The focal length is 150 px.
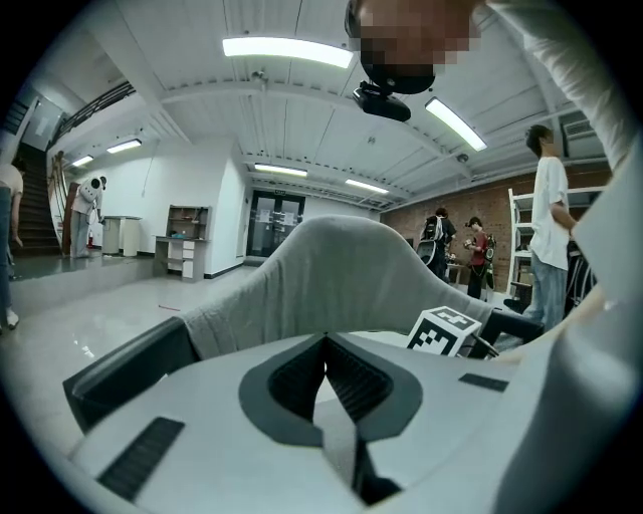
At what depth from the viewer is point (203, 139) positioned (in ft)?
6.930

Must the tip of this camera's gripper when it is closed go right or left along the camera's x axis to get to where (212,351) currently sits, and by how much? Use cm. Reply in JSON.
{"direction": "left", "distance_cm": 12.3}

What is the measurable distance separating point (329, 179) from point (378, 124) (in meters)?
2.242

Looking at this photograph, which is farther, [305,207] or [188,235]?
[305,207]

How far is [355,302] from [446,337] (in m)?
0.197

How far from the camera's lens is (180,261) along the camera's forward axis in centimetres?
212.4

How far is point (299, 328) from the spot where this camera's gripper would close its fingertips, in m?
0.182

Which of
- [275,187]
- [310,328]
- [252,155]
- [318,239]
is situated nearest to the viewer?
[310,328]

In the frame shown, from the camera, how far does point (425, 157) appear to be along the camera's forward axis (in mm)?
2410

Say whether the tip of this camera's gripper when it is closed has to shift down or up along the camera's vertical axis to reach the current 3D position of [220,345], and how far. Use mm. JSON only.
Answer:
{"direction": "down", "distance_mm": 47}

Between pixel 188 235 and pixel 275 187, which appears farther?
pixel 275 187

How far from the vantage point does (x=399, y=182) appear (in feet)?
12.138

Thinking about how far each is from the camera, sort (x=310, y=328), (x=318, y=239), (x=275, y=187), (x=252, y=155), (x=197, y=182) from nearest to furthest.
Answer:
1. (x=310, y=328)
2. (x=318, y=239)
3. (x=197, y=182)
4. (x=252, y=155)
5. (x=275, y=187)

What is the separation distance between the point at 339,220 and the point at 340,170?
157.13 inches

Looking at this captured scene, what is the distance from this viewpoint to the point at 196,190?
7.176ft

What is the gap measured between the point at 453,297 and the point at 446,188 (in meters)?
4.256

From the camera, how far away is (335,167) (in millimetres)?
3510

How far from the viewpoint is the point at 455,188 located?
264.0cm

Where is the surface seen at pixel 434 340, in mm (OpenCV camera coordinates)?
(130, 97, 137)

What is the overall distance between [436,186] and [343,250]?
4531 mm

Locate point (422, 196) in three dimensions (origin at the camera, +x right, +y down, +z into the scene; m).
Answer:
(2.865, -1.738, 3.653)

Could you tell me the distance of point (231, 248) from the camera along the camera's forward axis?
10.995ft

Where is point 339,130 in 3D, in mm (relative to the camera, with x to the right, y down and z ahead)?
(311, -2262, 2199)

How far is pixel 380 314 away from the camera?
31.2 centimetres

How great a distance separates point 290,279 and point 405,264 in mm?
253

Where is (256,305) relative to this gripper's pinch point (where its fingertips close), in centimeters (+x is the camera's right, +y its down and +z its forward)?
(-10.2, 1.7, 9.4)

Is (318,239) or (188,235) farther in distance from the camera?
(188,235)
